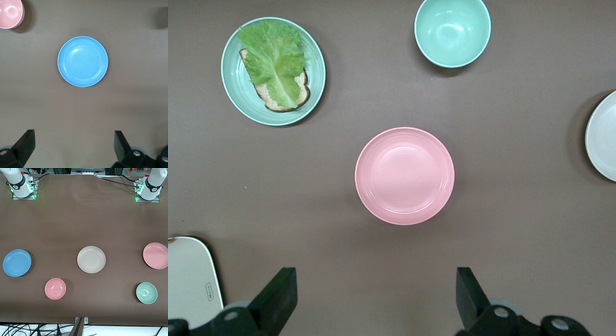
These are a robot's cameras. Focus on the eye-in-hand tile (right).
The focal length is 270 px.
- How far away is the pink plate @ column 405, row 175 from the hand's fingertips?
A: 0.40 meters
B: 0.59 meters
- A
